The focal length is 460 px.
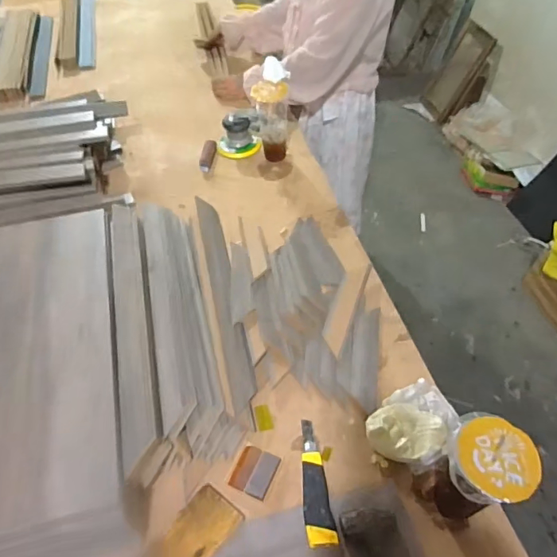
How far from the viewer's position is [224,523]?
62.5 cm

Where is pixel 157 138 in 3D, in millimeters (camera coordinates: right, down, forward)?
(-322, -373, 1229)

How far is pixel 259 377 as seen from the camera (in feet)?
2.550

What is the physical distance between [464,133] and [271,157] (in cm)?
180.9

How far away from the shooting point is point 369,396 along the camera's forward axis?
75.3 centimetres

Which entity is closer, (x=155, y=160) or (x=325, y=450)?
(x=325, y=450)

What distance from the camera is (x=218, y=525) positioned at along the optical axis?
2.042ft

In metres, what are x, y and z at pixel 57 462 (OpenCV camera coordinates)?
(-0.276, 0.230, 0.578)

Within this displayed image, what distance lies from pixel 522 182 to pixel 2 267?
7.537 ft

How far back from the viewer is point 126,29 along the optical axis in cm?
163.3

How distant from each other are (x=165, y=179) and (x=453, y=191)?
1556 millimetres

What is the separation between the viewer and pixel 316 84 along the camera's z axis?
1.311 meters

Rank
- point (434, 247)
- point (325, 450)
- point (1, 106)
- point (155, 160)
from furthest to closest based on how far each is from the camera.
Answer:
point (434, 247)
point (1, 106)
point (155, 160)
point (325, 450)

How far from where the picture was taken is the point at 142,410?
63.6cm

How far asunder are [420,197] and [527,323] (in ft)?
2.738

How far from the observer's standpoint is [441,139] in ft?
7.862

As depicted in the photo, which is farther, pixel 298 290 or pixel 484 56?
pixel 484 56

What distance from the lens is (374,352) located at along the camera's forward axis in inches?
31.66

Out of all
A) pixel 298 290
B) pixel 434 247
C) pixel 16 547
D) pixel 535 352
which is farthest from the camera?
pixel 434 247

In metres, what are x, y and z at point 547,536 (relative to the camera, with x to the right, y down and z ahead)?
(0.814, 0.781, 1.400)

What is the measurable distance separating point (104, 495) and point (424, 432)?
44.3cm

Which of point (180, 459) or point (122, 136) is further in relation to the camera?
point (122, 136)

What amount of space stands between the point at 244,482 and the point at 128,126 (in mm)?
993
